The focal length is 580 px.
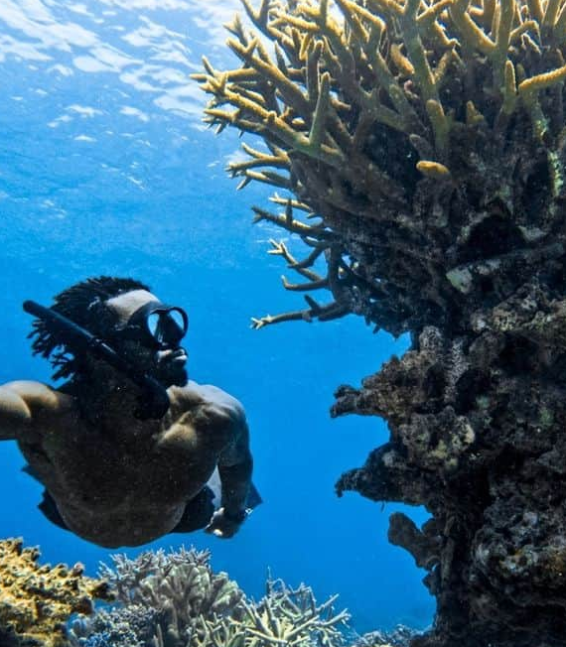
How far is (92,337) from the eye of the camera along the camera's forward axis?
10.7 ft

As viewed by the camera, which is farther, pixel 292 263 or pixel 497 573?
pixel 292 263

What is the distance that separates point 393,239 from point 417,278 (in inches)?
14.6

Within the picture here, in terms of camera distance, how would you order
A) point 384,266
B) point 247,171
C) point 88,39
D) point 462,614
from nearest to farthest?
point 462,614 < point 384,266 < point 247,171 < point 88,39

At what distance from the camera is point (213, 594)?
757cm

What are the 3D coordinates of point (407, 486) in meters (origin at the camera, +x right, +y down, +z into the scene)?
(0.90, 1.17, 3.95)

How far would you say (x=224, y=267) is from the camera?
3741 centimetres

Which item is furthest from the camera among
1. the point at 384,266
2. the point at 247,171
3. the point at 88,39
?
the point at 88,39

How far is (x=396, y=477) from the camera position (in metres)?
3.99

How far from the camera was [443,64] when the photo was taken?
146 inches

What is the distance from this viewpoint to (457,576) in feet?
12.1

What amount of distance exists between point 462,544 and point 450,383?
1.09m

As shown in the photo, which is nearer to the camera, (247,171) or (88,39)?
(247,171)

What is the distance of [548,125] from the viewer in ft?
12.3

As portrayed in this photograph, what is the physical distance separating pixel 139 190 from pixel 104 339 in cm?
2744

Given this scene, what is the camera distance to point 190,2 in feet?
57.9

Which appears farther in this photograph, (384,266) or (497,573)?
(384,266)

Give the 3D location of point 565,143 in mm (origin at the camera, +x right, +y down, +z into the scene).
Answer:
(1877, -1185, 3696)

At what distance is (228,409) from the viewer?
3.69 meters

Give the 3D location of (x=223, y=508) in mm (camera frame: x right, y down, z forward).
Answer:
(-437, 1445, 4458)

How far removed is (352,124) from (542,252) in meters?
1.70

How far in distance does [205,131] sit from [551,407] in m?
21.5

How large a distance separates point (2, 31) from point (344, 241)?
20.7 metres
